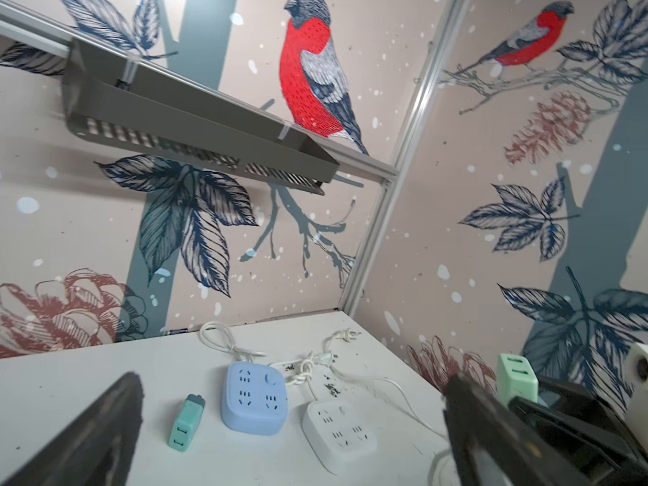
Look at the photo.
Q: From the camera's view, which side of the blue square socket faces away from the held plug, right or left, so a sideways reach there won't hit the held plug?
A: left
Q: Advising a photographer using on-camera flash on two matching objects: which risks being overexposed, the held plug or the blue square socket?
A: the held plug
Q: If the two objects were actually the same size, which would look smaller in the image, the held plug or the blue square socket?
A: the blue square socket
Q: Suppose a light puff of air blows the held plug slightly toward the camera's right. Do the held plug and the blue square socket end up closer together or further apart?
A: further apart
